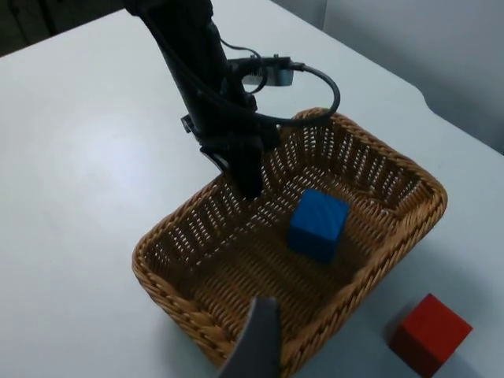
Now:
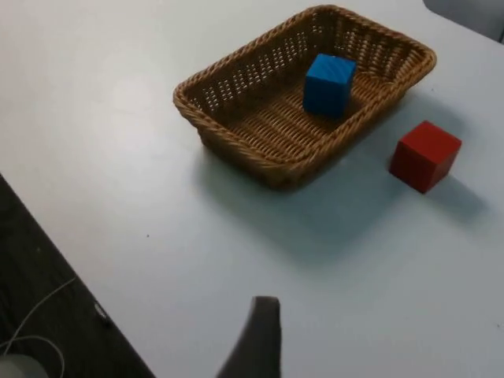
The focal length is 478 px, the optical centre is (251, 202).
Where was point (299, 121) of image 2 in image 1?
[286, 269]
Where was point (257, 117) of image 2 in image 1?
[237, 261]
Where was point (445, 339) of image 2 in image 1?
out of view
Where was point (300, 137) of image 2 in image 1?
[286, 293]
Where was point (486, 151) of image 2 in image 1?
[498, 317]
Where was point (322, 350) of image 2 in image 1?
out of view
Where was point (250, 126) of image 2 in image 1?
[228, 275]
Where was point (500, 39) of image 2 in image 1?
out of view
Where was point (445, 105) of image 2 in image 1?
[452, 247]
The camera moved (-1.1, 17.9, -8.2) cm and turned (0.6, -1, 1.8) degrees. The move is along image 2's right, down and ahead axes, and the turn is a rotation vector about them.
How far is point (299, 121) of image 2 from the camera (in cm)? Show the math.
Same point in image 1: (286, 269)
Lens distortion: small
Corrected for the turn = (286, 269) rotated by (-0.6, 1, -1.8) degrees = (297, 273)
Shift in y = 273 - 121 = 152 px
Pixels from centre = 273 - 202 = 71 px
Depth = (focal length · move down - pixels from centre · move ahead) / shift = (478 · 17.9 - 71 · (-8.2)) / 152 = (8556.2 - (-582.2)) / 152 = 9138.4 / 152 = 60.1 cm
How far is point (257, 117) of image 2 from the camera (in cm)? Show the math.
Same point in image 1: (237, 261)
Lens distortion: small
Corrected for the turn = (237, 261) rotated by (-0.6, 1, -1.8) degrees = (247, 266)
Shift in y = 266 - 117 = 149 px
Pixels from centre = 266 - 202 = 64 px
Depth = (focal length · move down - pixels from centre · move ahead) / shift = (478 · 17.9 - 64 · (-8.2)) / 149 = (8556.2 - (-524.8)) / 149 = 9081 / 149 = 60.9 cm
